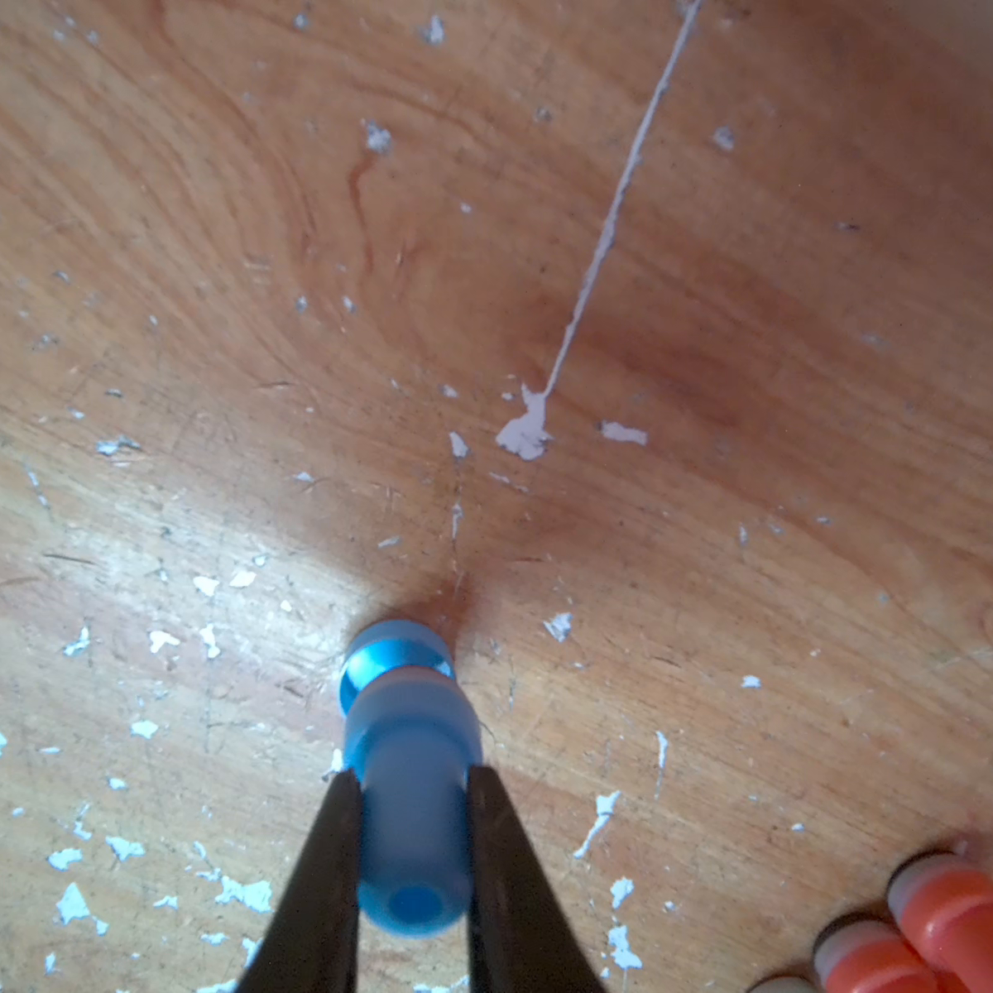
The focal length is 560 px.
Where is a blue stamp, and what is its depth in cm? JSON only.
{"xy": [410, 826], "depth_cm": 8.2}
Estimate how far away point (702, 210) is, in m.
0.105
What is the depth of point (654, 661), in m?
0.132
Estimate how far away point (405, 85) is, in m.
0.097
